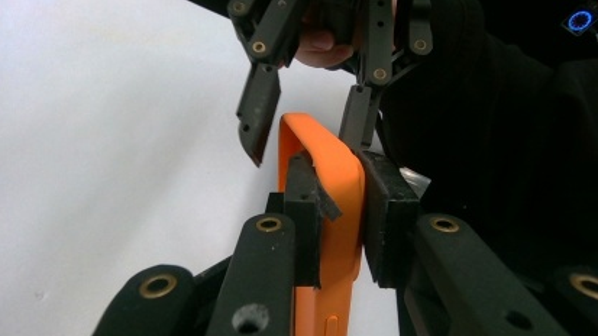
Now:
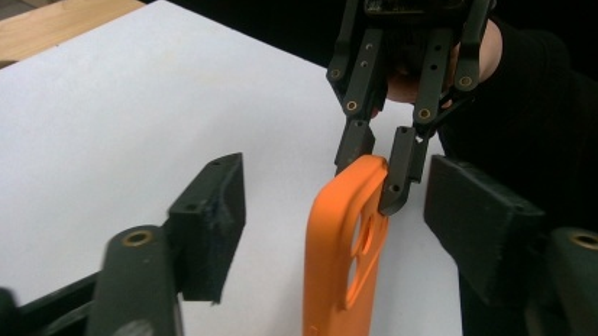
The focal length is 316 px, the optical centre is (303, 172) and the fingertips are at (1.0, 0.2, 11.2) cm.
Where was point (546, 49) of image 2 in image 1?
[464, 6]
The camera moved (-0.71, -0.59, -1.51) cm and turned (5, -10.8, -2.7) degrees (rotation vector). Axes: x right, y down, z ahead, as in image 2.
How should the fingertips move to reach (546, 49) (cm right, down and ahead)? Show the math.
In image 1: (464, 6)
Lens distortion: small
Without the rotation = (464, 6) rotated by (-5, 10.8, 2.7) degrees = (547, 31)
Shift in y = 31 - 49 = -18 px
Pixels from centre = 31 - 172 = -141 px
Depth = (focal length * move down - pixels from centre * move ahead) / shift = (316 * (-0.59) - (-141) * (-1.51)) / (-18) = (-186.44 - 212.91) / (-18) = -399.35 / (-18) = 22.2 cm
Right of the camera ≈ 17.3 cm
Down from the camera ≈ -8.7 cm
Offset = (right, down, depth) - fingertips = (17.3, -8.7, 22.2) - (1.0, 0.2, 11.2) = (16.3, -8.9, 11.0) cm
Between the fingers? no
